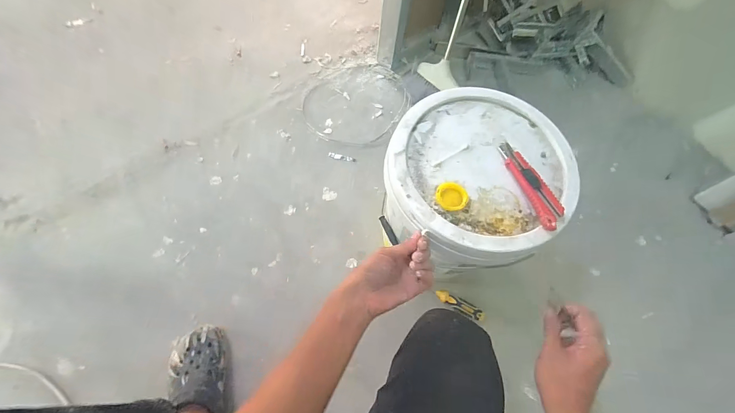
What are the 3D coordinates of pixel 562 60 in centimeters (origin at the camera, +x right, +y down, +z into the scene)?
(62.9, -47.3, 100.3)

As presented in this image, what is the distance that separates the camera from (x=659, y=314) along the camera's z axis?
0.951 metres

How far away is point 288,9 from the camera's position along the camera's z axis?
1124mm

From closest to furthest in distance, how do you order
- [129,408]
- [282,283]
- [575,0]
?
[129,408] → [282,283] → [575,0]

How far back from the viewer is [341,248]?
774 mm

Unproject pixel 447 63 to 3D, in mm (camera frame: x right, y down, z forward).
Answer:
(218, -393, 850)

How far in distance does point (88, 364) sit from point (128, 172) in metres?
0.482

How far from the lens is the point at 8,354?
64.9 centimetres

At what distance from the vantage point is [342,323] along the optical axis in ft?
1.280

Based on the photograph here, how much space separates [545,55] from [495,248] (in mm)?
893

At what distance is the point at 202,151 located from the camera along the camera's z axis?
0.862 metres

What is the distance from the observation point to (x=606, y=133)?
929mm

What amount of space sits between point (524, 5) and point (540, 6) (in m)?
0.052

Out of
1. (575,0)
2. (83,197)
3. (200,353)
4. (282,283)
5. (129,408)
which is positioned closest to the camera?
(129,408)

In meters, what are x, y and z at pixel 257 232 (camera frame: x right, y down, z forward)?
(-0.283, 0.068, 0.795)

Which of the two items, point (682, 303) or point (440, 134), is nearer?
point (440, 134)

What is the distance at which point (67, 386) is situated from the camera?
654 millimetres

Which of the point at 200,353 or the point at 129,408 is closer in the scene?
the point at 129,408

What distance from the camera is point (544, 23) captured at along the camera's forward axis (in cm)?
103.9

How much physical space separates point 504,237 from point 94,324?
0.862 m

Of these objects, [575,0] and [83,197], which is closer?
[83,197]

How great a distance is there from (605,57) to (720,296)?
2.503 feet

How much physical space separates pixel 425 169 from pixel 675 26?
1015 mm
